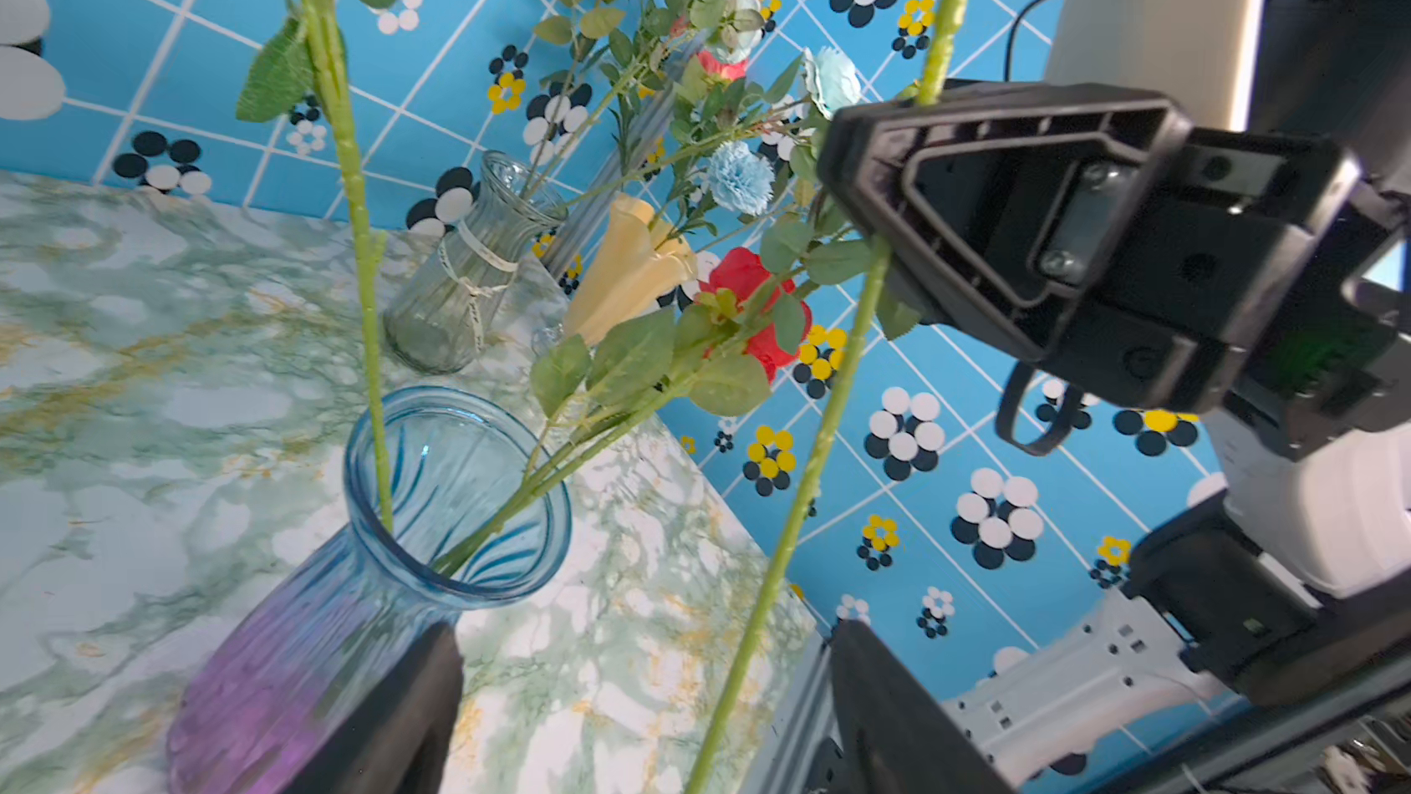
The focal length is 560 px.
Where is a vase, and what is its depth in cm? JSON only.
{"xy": [328, 633], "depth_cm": 24.4}
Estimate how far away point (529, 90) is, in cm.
75.6
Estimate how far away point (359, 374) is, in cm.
54.5
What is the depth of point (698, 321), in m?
0.31
